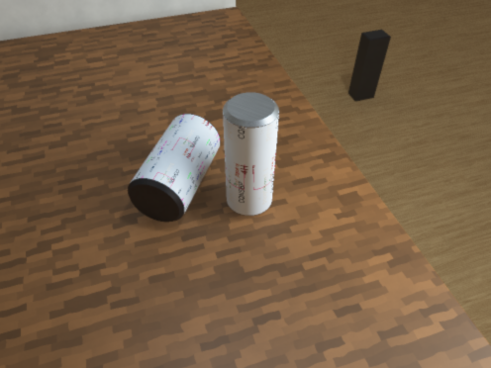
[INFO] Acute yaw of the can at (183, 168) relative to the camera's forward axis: 17 degrees
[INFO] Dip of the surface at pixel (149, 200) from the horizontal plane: 90 degrees
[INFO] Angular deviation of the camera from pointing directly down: 44 degrees
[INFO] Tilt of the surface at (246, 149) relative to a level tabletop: 90 degrees
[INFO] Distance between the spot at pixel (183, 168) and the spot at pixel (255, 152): 8.8 cm
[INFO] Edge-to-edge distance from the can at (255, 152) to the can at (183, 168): 2.8 cm
